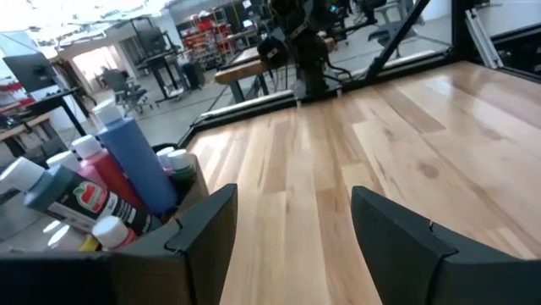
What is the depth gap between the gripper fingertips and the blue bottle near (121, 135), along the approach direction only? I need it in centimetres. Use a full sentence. Along where the gripper points, the separation between its tips and the blue bottle near (121, 135) is 23.6 centimetres.
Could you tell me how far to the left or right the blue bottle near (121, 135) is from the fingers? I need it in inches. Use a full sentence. The left/right gap between the gripper fingers and the blue bottle near (121, 135) measures 8.0 inches left.
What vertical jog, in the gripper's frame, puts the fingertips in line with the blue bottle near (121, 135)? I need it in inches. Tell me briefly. Move the gripper 1.6 inches down.
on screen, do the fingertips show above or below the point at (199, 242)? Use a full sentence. The fingertips appear above the point at (199, 242) in the camera image.
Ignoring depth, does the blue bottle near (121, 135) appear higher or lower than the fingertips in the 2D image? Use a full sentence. In the 2D image, the blue bottle near (121, 135) appears higher than the fingertips.
